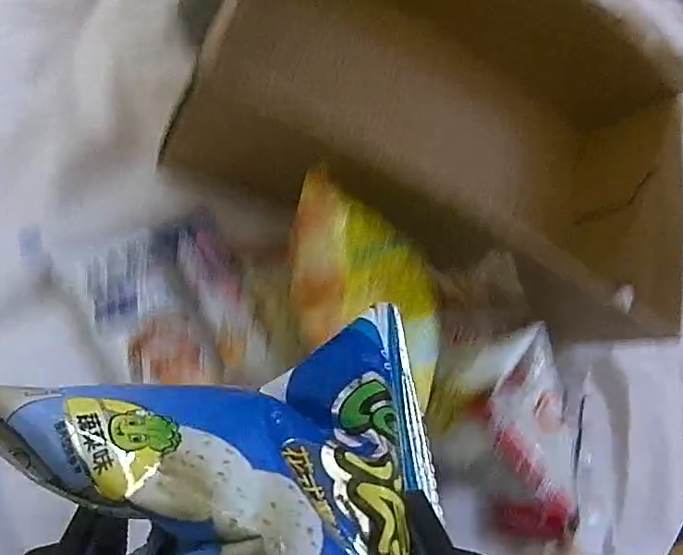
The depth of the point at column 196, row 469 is 8 cm.
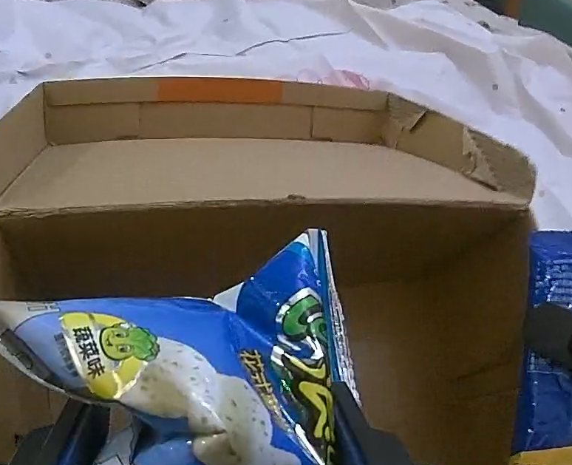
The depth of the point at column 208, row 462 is 7 cm.
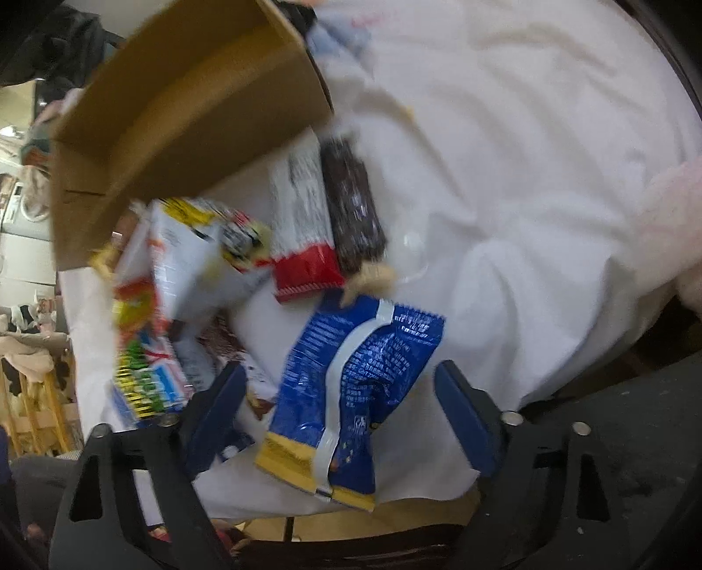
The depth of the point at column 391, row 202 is 15 cm.
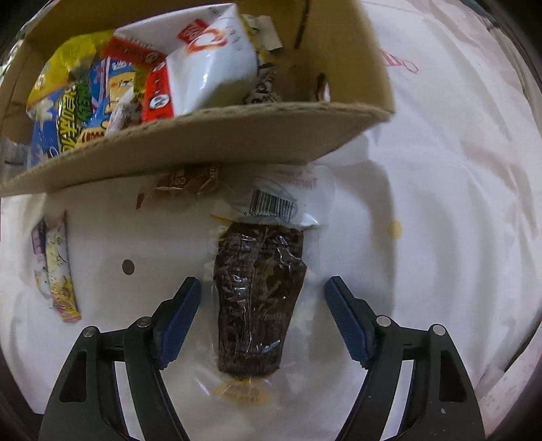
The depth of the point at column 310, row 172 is 12 cm.
